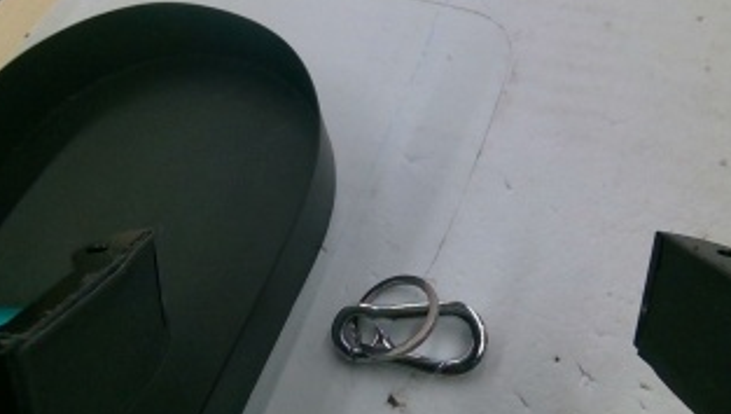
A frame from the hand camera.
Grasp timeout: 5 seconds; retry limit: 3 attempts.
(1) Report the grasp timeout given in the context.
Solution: The grasp timeout is 5 seconds.
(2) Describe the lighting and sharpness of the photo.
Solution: Dim and slightly soft
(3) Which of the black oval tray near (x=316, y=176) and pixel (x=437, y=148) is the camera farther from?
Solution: Pixel (x=437, y=148).
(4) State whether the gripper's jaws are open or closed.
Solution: Wide open
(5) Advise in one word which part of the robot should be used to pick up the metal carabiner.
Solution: Gripper
